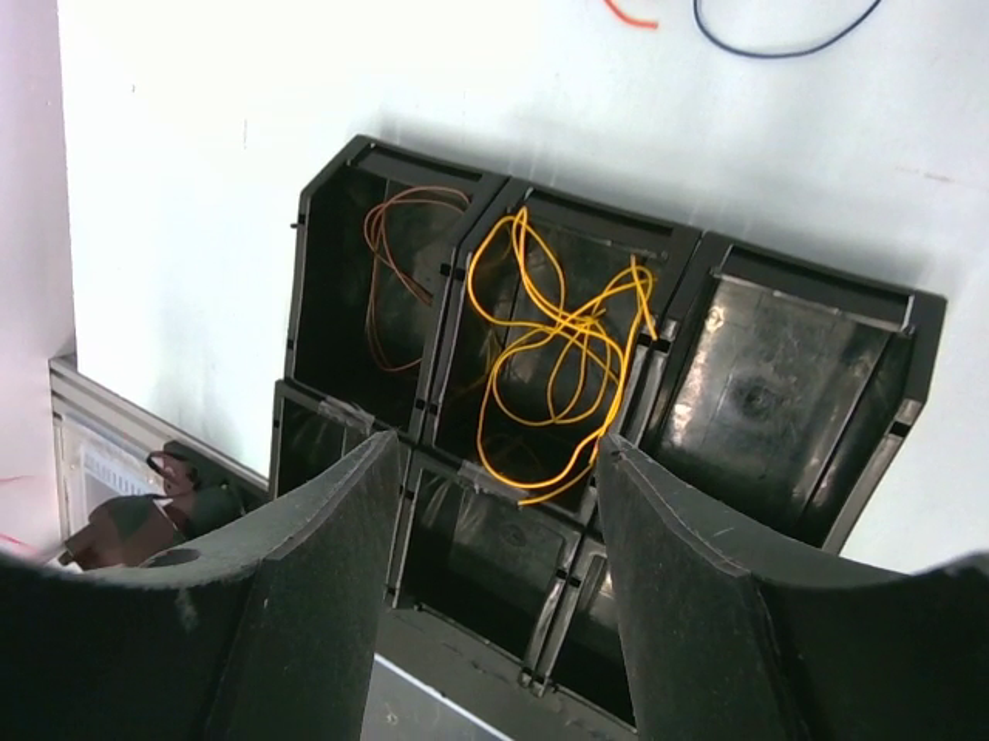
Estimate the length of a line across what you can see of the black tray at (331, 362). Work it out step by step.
Actual span ~ 17.5 cm
Edge pixels: (332, 395), (413, 155)
Span in pixels = sqrt((413 - 332)**2 + (395 - 155)**2) = 253 px
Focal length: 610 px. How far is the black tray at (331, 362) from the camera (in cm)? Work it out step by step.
Distance = focal length * actual span / span in pixels = 610 * 17.5 / 253 = 42.2 cm
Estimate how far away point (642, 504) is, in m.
0.105
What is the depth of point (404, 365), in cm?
47.9
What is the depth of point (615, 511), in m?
0.130
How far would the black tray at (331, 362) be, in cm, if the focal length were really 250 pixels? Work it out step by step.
Distance = focal length * actual span / span in pixels = 250 * 17.5 / 253 = 17.3 cm
